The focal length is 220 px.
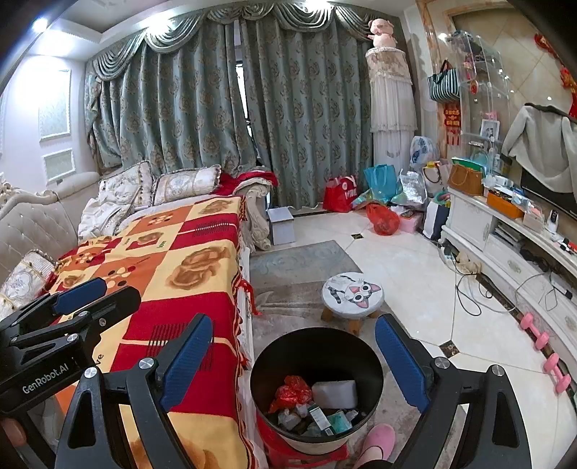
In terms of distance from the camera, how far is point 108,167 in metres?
1.66

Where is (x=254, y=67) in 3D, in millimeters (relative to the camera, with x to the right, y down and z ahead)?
(-338, -1803, 1525)

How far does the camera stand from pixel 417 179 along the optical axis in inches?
64.64

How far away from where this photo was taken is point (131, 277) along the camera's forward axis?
0.54 meters

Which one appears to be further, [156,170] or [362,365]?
[156,170]

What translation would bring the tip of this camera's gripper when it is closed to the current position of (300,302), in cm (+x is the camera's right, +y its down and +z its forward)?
(5.3, 19.4, 98.4)

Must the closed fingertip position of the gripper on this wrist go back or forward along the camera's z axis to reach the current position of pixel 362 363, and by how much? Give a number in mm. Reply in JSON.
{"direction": "forward", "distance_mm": 210}

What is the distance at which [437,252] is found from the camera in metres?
1.39

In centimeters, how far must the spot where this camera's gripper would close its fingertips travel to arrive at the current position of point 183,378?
7.2

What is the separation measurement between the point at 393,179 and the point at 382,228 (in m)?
0.59

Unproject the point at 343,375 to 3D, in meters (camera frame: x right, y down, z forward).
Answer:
(0.105, 0.234, 0.389)

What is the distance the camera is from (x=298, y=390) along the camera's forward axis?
38.3 cm

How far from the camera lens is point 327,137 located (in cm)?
201.9

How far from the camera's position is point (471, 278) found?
1068 millimetres

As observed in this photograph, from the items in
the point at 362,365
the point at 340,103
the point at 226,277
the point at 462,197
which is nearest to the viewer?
the point at 362,365

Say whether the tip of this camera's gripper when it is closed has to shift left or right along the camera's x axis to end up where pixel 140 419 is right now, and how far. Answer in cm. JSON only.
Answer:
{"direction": "left", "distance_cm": 4.9}

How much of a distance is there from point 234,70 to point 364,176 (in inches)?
68.45

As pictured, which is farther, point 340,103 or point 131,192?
point 340,103

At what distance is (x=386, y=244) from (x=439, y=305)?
0.69 m

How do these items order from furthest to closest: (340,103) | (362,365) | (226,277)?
(340,103), (226,277), (362,365)

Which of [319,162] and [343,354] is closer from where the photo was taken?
[343,354]

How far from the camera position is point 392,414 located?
22.17 inches

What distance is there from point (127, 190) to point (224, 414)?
2.13 metres

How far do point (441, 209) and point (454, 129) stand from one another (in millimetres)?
762

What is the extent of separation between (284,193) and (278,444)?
2.19m

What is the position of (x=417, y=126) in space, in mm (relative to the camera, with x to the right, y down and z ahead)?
(1339, -1371, 1762)

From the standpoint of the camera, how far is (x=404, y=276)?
1.22 meters
